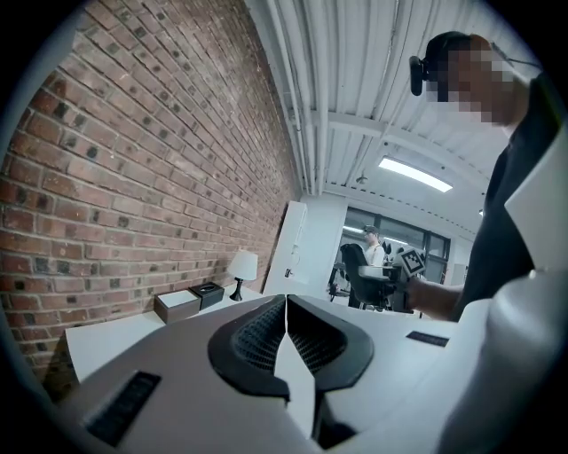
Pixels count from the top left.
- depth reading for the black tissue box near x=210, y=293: 0.686 metres
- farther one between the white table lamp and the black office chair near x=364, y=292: the white table lamp
